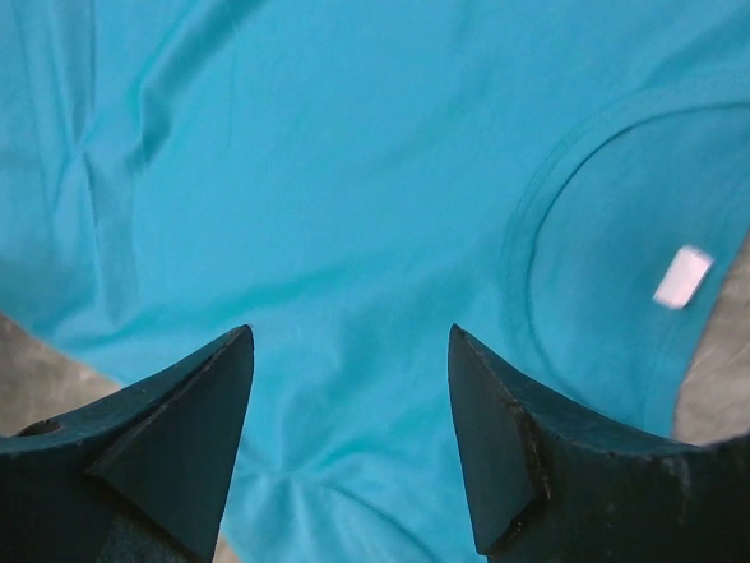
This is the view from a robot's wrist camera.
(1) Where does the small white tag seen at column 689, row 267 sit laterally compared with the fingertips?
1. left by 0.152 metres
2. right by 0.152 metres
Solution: 2.
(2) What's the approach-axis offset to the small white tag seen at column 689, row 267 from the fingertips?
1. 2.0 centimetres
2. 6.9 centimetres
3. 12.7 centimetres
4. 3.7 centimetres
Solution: 2.
